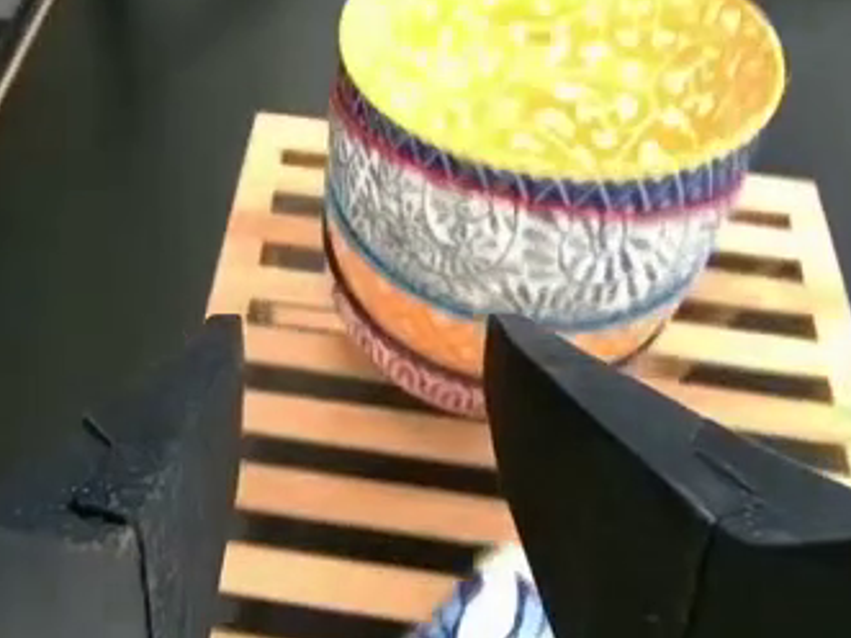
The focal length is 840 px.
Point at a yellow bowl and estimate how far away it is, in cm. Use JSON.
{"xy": [569, 57], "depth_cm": 26.4}
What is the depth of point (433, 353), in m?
0.239
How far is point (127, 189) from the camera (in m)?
0.560
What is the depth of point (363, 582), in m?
0.262
